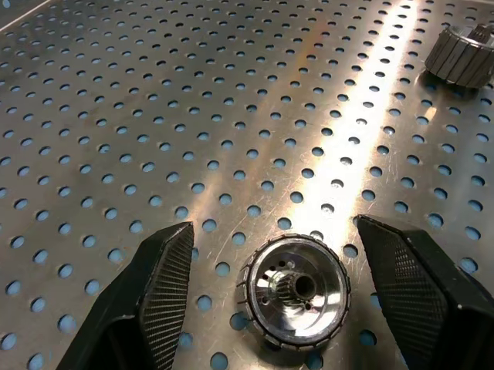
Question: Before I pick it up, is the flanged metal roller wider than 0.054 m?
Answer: No.

